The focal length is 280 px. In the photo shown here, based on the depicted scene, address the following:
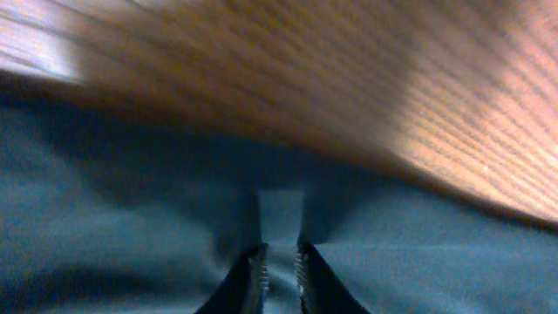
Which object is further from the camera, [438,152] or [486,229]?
[486,229]

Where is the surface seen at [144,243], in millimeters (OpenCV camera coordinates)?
(-42, 27, 87)

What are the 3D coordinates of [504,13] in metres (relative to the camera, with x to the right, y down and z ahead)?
(0.055, -0.035, 0.069)

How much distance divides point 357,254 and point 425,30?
82 mm

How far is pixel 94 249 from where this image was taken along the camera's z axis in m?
0.08

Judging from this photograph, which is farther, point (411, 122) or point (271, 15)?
point (411, 122)

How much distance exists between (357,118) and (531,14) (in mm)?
50

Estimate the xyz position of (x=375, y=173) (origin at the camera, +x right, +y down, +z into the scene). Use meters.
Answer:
(0.030, 0.005, 0.090)

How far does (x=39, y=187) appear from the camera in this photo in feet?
0.23

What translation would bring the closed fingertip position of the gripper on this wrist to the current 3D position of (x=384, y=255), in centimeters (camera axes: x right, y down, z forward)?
(4.3, 0.7, 2.1)

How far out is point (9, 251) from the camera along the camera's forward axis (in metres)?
0.08

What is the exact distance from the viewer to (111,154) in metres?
0.07

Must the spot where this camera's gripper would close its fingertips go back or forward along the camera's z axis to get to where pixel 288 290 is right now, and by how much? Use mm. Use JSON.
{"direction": "forward", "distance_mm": 21}

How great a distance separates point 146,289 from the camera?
0.10 metres

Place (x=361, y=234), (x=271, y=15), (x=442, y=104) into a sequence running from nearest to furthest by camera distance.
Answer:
1. (x=271, y=15)
2. (x=442, y=104)
3. (x=361, y=234)

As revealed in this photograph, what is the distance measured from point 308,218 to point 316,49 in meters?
0.05

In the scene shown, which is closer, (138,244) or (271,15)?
(271,15)

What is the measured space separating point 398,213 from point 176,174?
77mm

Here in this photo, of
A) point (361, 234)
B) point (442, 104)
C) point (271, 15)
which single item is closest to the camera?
point (271, 15)

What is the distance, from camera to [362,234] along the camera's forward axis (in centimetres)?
10.6

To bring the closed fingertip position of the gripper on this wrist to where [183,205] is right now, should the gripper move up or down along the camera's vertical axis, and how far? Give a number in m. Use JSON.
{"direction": "up", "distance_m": 0.020}

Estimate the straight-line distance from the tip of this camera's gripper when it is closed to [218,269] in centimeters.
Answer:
2.3

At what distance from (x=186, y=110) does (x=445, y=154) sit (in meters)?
0.08

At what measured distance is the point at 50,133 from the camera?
0.206ft

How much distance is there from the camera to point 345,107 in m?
0.07

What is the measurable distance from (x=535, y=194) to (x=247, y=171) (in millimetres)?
121

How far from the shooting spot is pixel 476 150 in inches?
3.70
